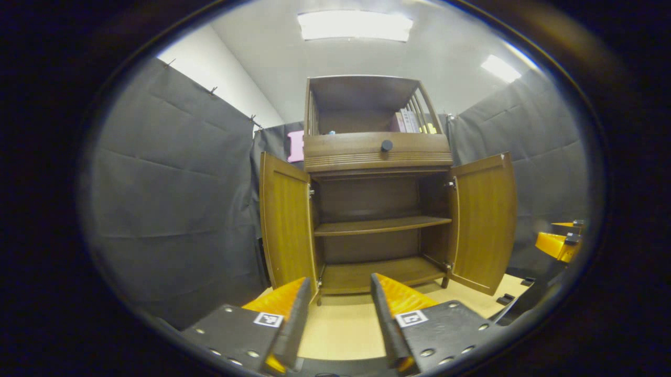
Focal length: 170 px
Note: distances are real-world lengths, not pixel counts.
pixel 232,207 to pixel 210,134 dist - 87 centimetres
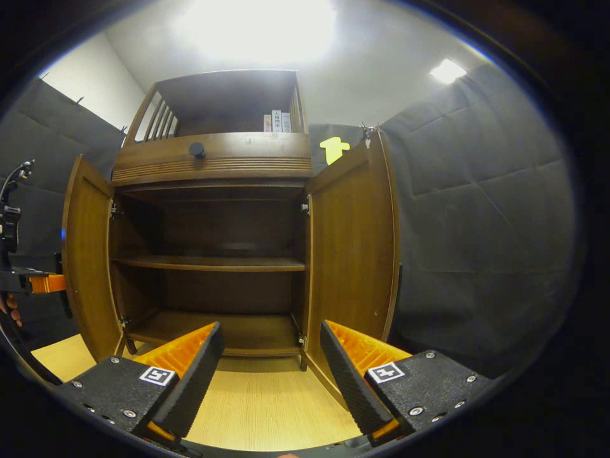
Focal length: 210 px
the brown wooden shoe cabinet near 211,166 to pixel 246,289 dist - 56 centimetres
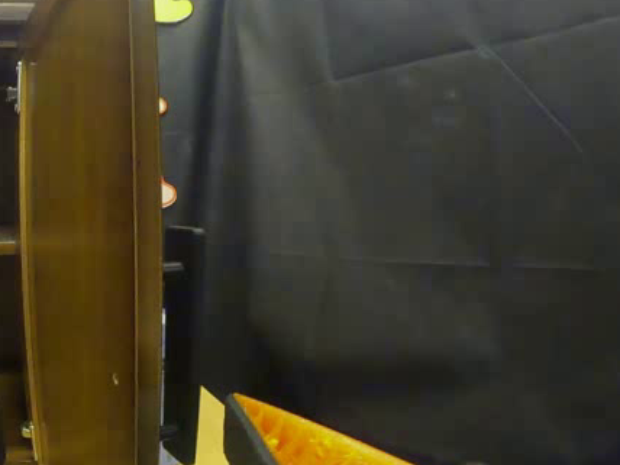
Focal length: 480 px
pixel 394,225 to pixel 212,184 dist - 53 centimetres
